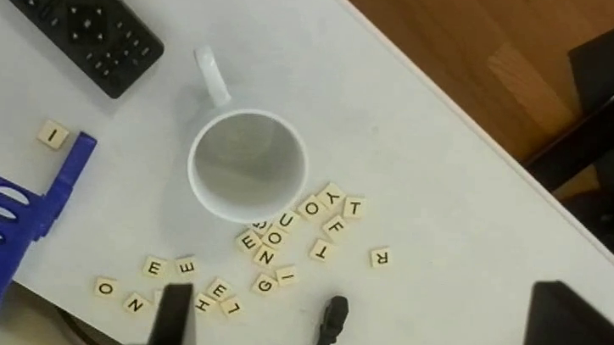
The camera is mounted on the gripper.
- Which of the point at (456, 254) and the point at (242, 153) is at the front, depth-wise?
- the point at (242, 153)
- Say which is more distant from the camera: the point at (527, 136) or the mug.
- the point at (527, 136)
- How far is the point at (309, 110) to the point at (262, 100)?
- 3.9 cm
